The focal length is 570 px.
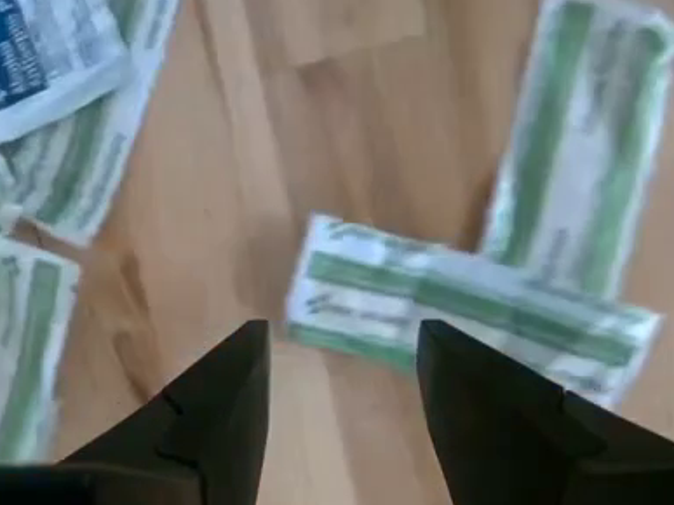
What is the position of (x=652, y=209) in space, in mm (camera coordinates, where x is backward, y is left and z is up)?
(-144, -78, 11)

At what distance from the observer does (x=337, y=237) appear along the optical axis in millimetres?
148

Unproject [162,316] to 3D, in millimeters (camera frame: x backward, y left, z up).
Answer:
(-152, 48, -17)

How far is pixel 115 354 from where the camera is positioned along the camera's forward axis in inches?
6.04

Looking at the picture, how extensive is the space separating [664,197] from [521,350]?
5.1cm

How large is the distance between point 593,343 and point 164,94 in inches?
5.06

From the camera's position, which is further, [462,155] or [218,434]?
[462,155]

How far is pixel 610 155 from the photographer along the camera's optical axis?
143 millimetres

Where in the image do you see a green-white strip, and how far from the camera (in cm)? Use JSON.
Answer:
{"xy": [471, 303], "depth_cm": 14.8}

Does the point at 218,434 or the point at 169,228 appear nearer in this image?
the point at 218,434

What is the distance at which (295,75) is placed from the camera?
145 mm

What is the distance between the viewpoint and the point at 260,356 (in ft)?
0.29

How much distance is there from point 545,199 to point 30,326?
14.2 cm

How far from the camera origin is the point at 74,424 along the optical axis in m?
0.16

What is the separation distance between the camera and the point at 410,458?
0.15m

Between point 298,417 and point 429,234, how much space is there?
6.0 centimetres

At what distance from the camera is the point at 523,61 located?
0.14m
